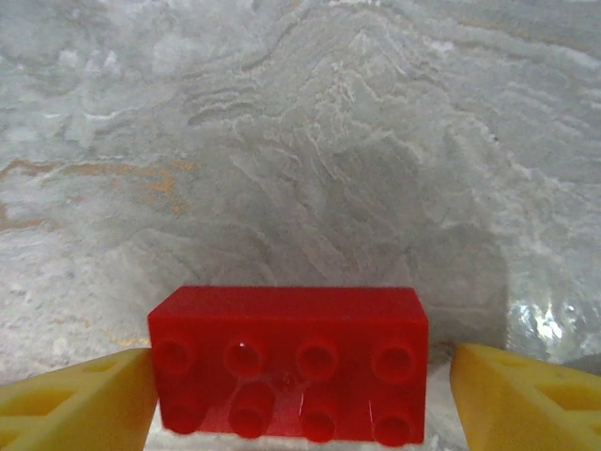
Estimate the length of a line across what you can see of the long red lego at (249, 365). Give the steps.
Actual span ≈ 6.3 cm
Endpoints: (154, 365), (426, 367)
Span in the image = √((426 − 154)² + (367 − 365)²) = 272 px
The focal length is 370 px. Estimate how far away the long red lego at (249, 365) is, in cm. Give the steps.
Distance = focal length × actual span ÷ span in the image = 370 × 6.3 ÷ 272 = 8.6 cm
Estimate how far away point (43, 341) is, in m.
0.112
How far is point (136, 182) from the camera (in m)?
0.098
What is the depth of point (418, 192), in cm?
9.0
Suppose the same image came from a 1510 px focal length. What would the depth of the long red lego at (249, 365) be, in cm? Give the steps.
Distance = focal length × actual span ÷ span in the image = 1510 × 6.3 ÷ 272 = 35.0 cm
